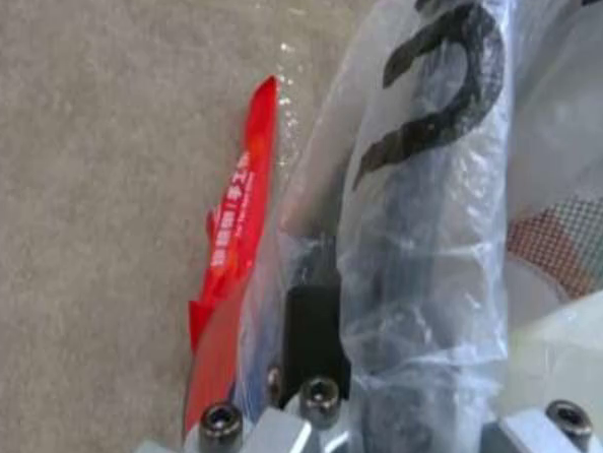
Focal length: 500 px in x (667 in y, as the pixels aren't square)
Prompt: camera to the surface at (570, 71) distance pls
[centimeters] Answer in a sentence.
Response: From where the picture was taken, the surface at (570, 71) is about 14.5 centimeters away.

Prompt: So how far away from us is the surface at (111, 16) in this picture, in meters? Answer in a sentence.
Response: The distance between the lens and the surface at (111, 16) is 0.526 meters.

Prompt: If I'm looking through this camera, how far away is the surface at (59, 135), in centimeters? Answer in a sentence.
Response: The z-distance from the camera to the surface at (59, 135) is 46.1 centimeters.

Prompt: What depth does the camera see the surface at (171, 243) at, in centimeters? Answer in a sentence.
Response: In this image, the depth of the surface at (171, 243) is roughly 45.3 centimeters.

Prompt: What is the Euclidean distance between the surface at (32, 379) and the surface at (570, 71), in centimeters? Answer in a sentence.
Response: Measured in 3D, the distance from the surface at (32, 379) to the surface at (570, 71) is 39.0 centimeters.

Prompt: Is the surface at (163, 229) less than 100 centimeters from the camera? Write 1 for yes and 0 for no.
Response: 1

